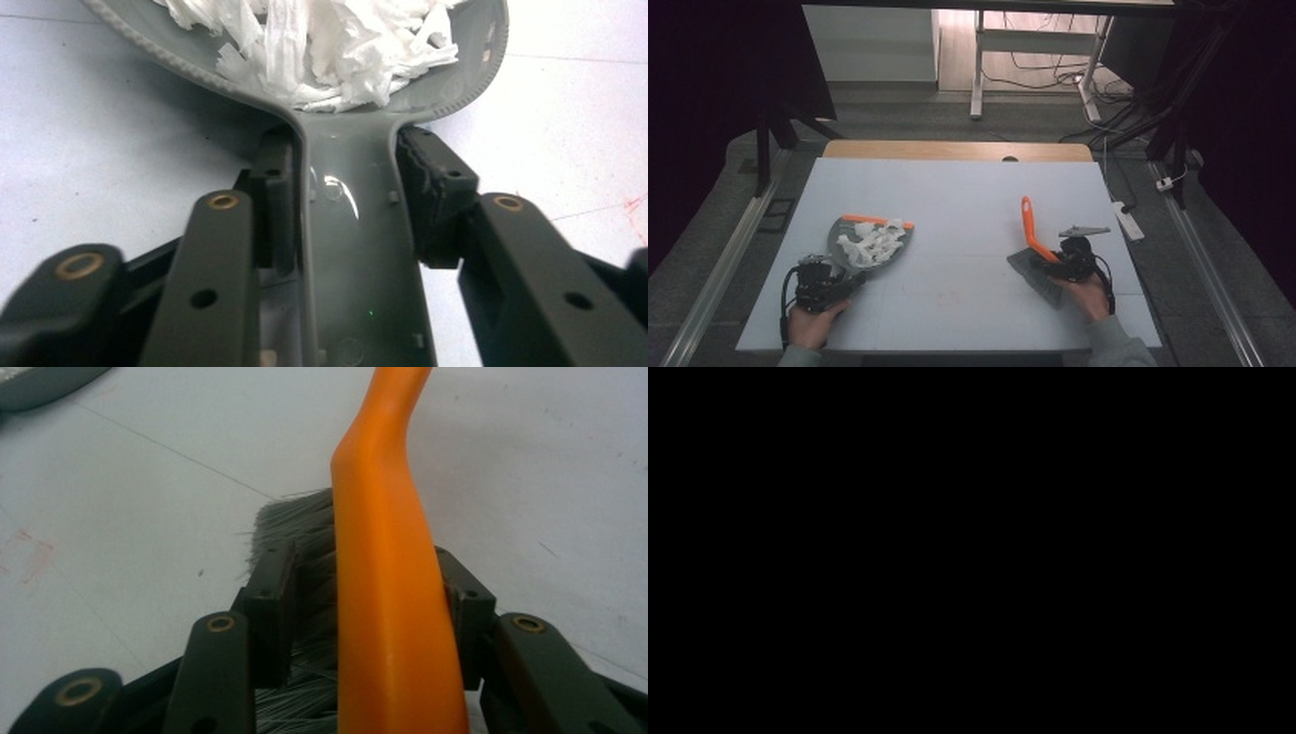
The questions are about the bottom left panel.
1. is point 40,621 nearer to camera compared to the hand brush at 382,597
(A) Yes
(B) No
B
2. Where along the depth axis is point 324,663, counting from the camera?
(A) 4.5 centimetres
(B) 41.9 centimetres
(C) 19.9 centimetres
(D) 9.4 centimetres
D
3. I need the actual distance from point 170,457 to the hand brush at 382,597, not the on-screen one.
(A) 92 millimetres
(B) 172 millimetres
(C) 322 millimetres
B
